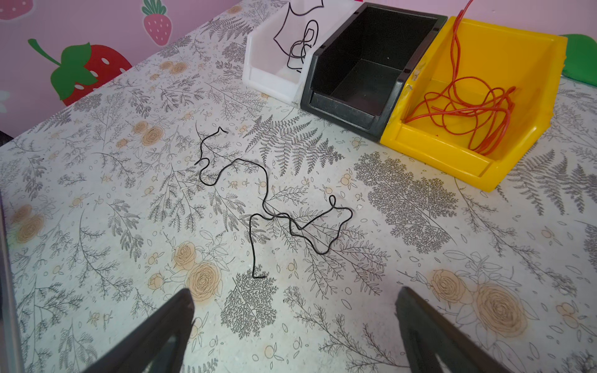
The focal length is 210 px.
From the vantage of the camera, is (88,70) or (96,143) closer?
(96,143)

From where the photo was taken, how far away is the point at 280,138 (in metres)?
0.319

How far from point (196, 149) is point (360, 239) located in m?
0.272

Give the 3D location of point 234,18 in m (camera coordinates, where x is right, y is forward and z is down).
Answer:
(-0.154, 0.533, -0.388)

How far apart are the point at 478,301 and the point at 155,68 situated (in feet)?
2.135

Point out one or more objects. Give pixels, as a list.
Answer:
- loose black cable (252, 245)
- red cable (458, 111)

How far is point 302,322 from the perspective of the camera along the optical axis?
0.202 m

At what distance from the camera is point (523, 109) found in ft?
0.697

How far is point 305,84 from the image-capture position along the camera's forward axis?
0.950 ft

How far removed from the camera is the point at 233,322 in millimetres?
210

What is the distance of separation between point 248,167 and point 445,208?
0.249 meters

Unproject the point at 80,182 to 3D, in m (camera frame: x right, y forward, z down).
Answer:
(-0.341, 0.331, 0.002)

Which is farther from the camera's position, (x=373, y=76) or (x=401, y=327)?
(x=373, y=76)

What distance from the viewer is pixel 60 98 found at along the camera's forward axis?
478 millimetres

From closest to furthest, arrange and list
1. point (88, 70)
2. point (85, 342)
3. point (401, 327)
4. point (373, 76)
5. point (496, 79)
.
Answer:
1. point (401, 327)
2. point (85, 342)
3. point (496, 79)
4. point (373, 76)
5. point (88, 70)

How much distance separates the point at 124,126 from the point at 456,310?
539 millimetres

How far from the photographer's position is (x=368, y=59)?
370 mm

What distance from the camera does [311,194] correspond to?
0.873ft
